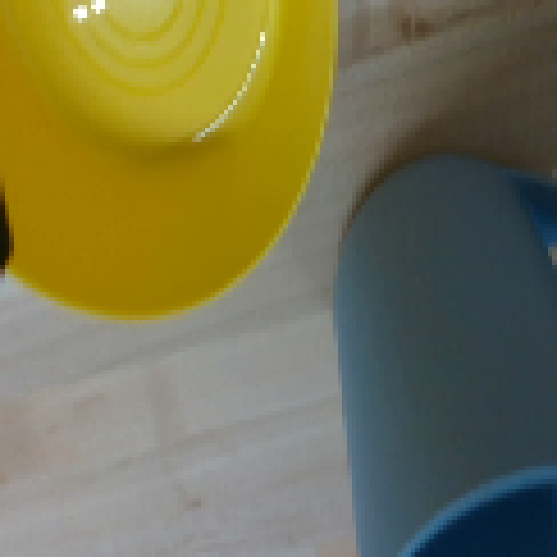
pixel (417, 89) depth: 18.1 cm.
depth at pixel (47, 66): 17.0 cm.
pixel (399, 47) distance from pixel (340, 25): 1.9 cm.
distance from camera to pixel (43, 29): 16.6 cm.
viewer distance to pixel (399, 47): 17.5 cm.
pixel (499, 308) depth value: 14.5 cm.
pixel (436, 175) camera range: 18.1 cm.
